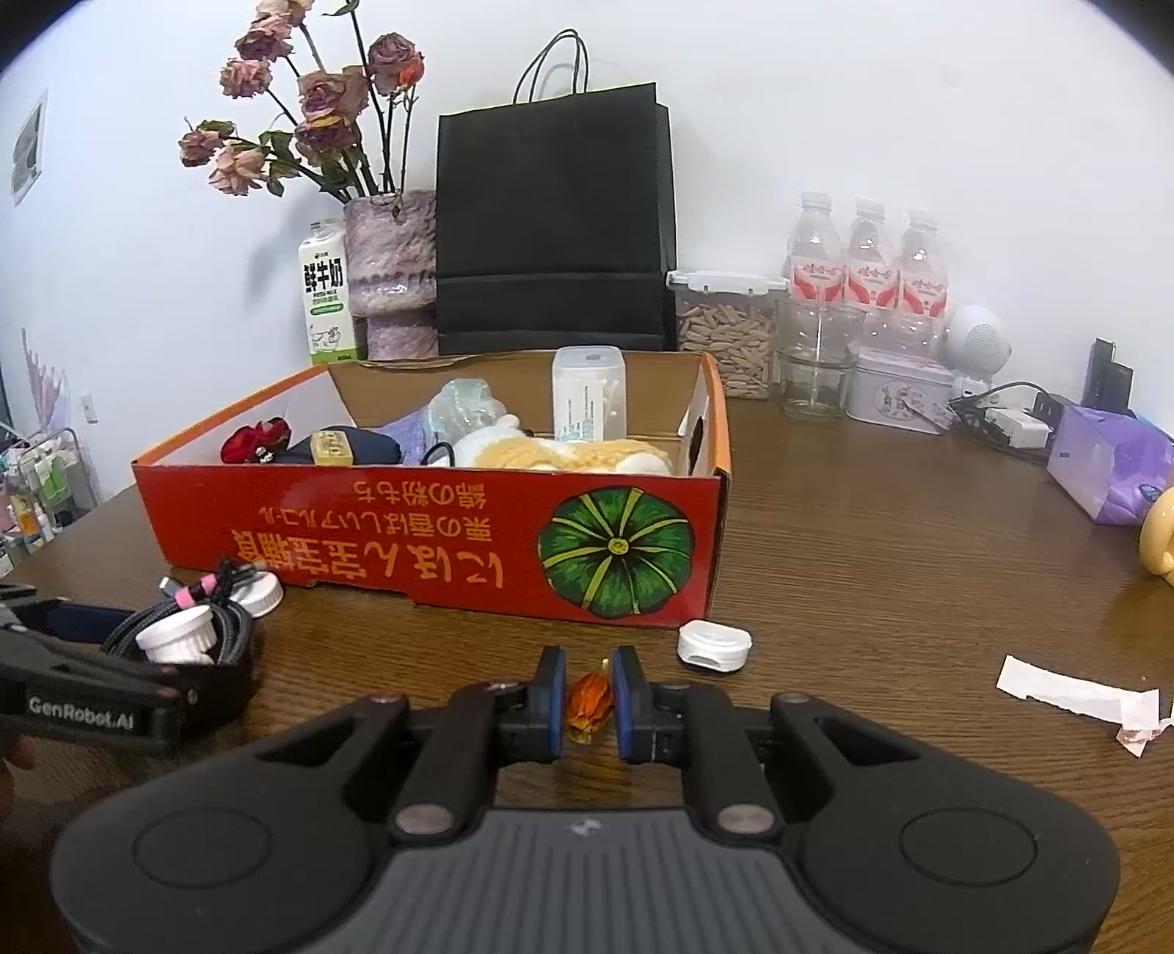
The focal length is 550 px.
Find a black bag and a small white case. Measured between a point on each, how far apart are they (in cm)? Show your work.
Black bag: at (555, 221), depth ≈ 49.1 cm
Small white case: at (713, 645), depth ≈ 19.5 cm
Offset across the image ≈ 36.5 cm
Depth offset = 49.1 - 19.5 = 29.6 cm
Total distance = √(offset across the image² + depth offset²) = √(36.5² + 29.6²) = 47.0 cm
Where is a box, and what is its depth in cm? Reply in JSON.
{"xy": [439, 536], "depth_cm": 21.7}
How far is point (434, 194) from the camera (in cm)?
53.5
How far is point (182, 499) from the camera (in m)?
0.239
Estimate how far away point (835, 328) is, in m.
0.475
